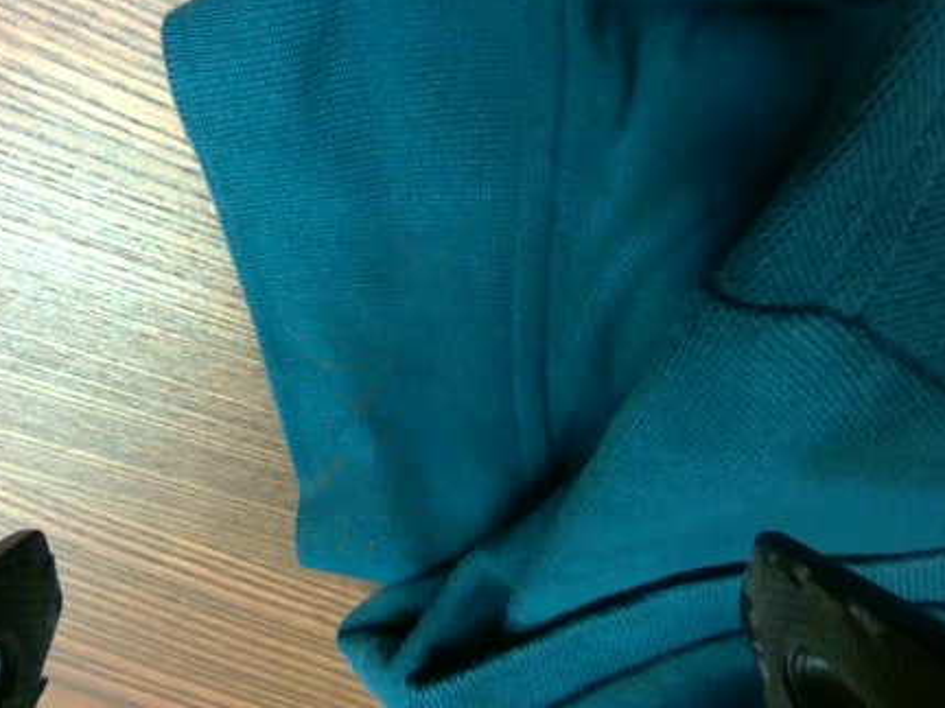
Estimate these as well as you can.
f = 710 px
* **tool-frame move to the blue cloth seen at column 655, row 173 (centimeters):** right 5.1, then up 3.5, then forward 7.0
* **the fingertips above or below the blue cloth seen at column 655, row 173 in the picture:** below
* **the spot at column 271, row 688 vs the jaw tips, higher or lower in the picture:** lower
